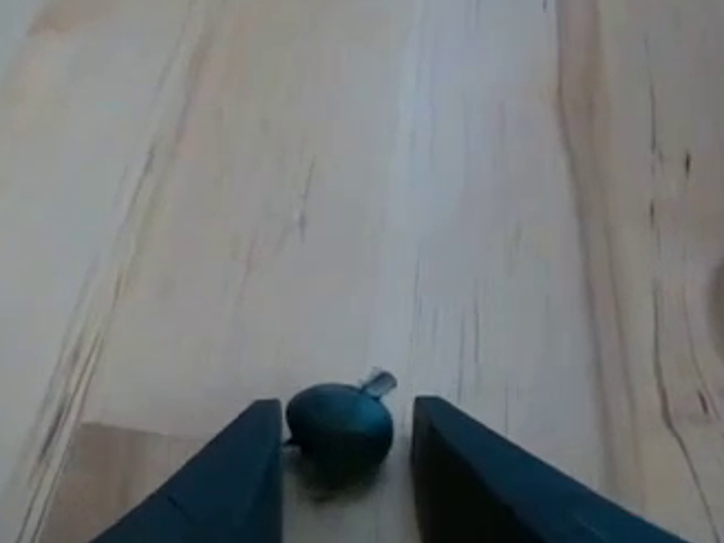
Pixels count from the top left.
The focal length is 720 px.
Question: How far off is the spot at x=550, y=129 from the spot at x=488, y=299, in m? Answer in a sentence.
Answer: That's roughly 0.046m.

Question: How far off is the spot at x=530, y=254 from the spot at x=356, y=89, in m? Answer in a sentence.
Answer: That's roughly 0.054m.

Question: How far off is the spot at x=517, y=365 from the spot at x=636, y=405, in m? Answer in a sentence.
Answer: That's roughly 0.019m.

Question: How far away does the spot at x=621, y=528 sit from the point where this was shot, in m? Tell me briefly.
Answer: Looks like 0.069m.

